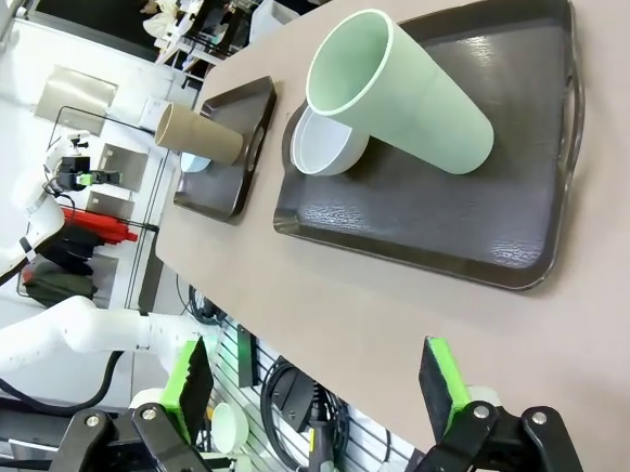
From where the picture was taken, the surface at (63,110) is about 129.3 inches away.
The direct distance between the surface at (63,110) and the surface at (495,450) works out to 170.5 inches.
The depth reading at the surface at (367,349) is 15.8 inches.
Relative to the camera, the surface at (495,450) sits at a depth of 3.2 inches.
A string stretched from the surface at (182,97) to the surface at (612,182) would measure 171.8 inches.
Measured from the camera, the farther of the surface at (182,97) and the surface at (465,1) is the surface at (182,97).
